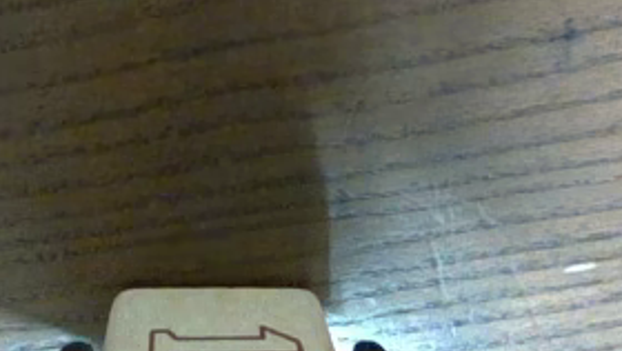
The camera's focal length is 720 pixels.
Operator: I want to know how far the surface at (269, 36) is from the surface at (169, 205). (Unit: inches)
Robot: 1.1
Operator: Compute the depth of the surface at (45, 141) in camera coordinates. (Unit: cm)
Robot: 9.4
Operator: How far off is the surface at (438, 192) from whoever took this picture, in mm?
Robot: 108
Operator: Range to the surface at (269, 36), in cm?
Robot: 9.5
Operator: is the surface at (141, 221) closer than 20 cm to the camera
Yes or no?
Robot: yes
